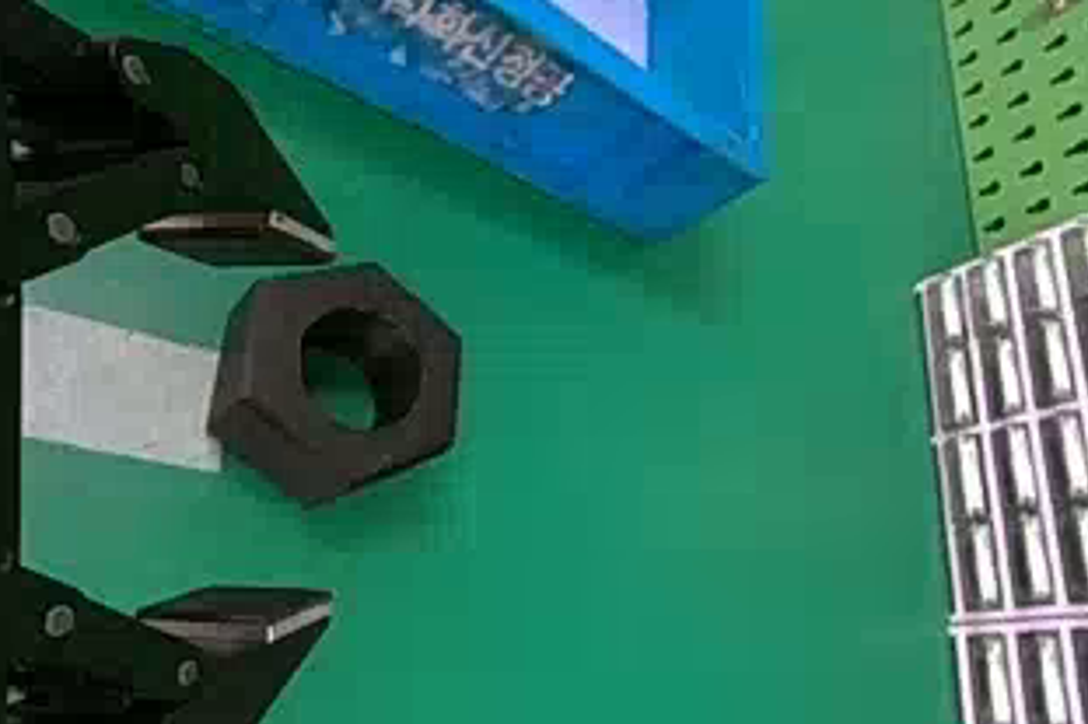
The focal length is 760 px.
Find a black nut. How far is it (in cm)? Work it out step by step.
Location: (337, 309)
Edges: (335, 271), (335, 494)
Size in pixels = 494 - 271 = 223 px
True size: about 8.8 cm
Distance from the camera = focal length * true size / size in pixels = 760 * 8.8 / 223 = 30.0 cm
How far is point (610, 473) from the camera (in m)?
0.433
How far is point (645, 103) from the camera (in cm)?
37.1
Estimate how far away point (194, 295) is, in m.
0.304
